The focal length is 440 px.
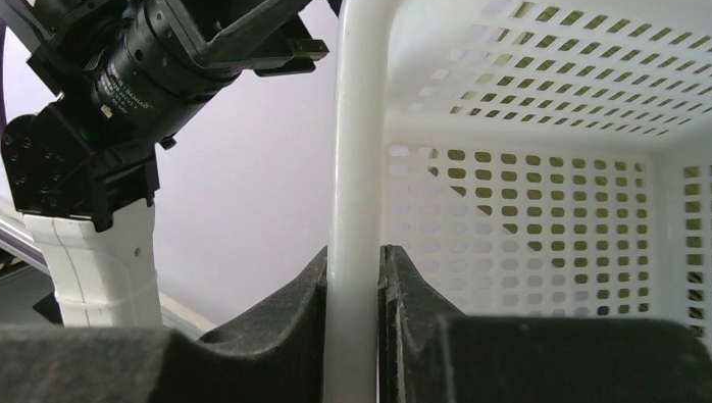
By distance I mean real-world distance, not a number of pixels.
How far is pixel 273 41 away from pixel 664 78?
18.8 centimetres

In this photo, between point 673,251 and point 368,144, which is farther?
point 673,251

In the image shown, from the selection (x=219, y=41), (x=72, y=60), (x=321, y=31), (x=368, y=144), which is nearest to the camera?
(x=368, y=144)

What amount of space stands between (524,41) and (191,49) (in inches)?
5.24

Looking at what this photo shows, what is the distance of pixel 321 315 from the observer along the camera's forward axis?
0.09 meters

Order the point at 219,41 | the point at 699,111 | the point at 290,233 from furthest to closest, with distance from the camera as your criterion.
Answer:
the point at 290,233 > the point at 699,111 > the point at 219,41

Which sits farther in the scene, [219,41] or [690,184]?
[690,184]

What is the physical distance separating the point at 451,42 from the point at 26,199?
0.28m

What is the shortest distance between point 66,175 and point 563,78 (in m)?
0.29

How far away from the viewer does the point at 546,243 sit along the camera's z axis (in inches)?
10.84

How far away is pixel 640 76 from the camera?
200mm

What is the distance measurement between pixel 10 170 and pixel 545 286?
34.3 cm

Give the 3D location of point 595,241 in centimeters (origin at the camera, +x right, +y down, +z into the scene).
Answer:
(16.0, 2.7, 28.5)

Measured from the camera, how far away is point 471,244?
26.4 cm

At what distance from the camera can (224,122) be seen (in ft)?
2.03

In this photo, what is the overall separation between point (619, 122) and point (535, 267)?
10.2 cm

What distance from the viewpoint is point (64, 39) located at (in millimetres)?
264

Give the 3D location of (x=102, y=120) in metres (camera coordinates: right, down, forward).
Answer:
(-0.157, -0.050, 0.283)

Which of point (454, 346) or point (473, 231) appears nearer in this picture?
point (454, 346)

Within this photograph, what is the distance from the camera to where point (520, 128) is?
0.27 m

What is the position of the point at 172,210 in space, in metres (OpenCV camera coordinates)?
(-0.274, 0.014, 0.681)

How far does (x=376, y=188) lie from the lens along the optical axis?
4.58 inches

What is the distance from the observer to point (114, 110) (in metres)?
0.28
